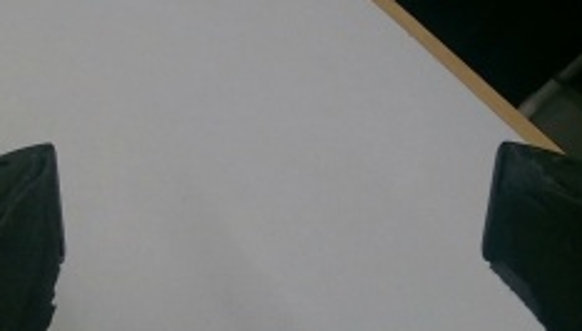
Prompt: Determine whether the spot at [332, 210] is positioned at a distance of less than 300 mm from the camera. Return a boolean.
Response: True

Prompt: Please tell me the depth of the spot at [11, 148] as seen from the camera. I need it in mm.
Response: 189 mm

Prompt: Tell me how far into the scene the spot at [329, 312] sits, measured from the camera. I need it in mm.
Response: 217 mm

